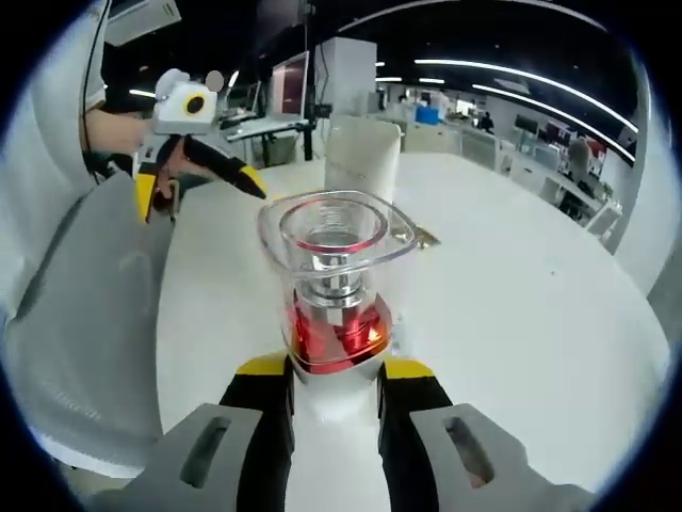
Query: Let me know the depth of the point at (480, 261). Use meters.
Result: approximately 0.30 m
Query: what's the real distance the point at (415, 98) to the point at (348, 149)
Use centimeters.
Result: approximately 597 cm
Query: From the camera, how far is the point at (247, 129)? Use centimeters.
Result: approximately 61 cm
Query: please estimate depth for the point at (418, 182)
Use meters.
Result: approximately 0.56 m
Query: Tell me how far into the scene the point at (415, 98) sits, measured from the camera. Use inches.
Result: approximately 169 in
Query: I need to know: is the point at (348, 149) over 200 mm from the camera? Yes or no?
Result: no
